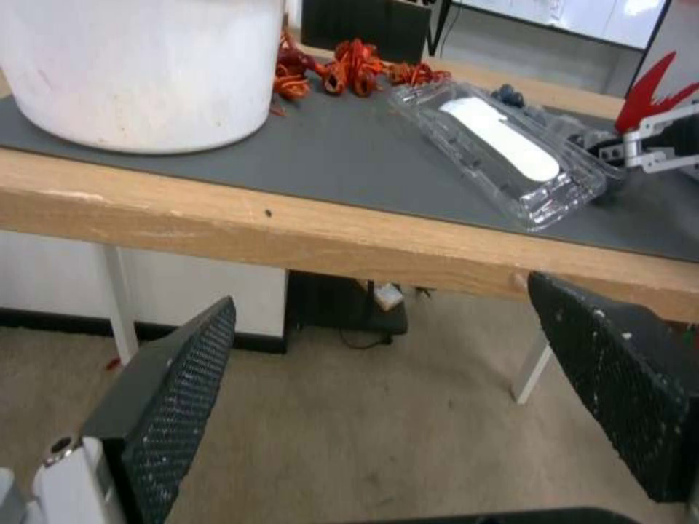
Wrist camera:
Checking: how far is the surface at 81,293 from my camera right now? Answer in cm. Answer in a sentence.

Its depth is about 103.7 cm.

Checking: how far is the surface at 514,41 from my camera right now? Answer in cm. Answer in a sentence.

Its depth is about 248.5 cm.

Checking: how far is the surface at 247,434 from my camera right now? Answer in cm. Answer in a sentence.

Its depth is about 96.5 cm.

